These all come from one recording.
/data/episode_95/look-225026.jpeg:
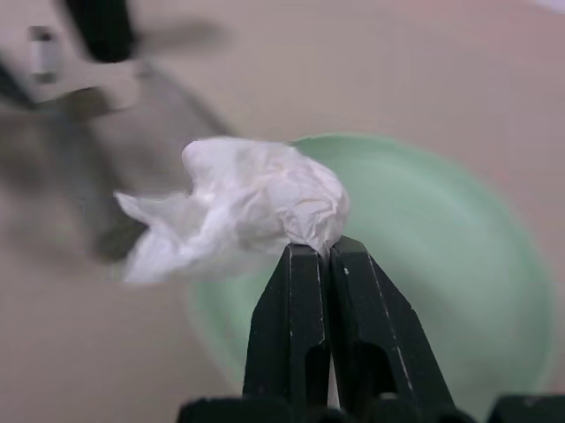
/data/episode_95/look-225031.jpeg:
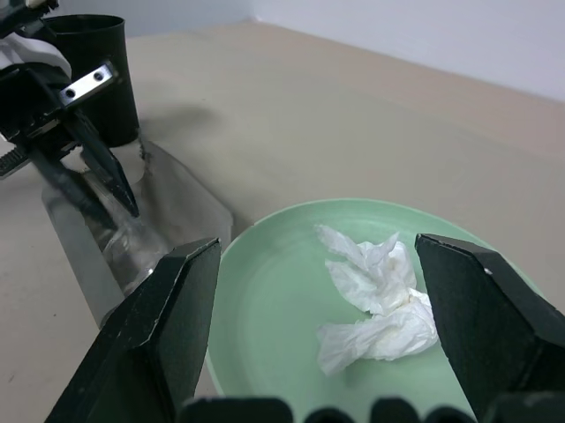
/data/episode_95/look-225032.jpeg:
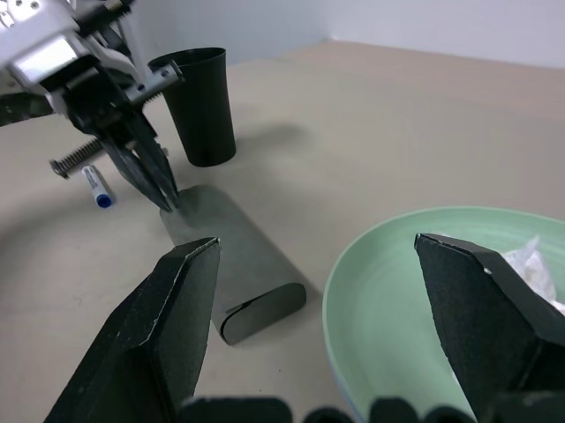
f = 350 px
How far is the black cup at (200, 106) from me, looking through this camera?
353 millimetres.

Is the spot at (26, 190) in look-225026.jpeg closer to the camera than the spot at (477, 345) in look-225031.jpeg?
No.

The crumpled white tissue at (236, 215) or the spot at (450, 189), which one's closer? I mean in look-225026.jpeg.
The crumpled white tissue at (236, 215).

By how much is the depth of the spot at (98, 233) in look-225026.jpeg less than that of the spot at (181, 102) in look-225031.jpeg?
278 millimetres.

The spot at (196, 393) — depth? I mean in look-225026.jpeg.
164 millimetres.

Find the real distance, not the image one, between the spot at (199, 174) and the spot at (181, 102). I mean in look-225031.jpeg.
185 millimetres.

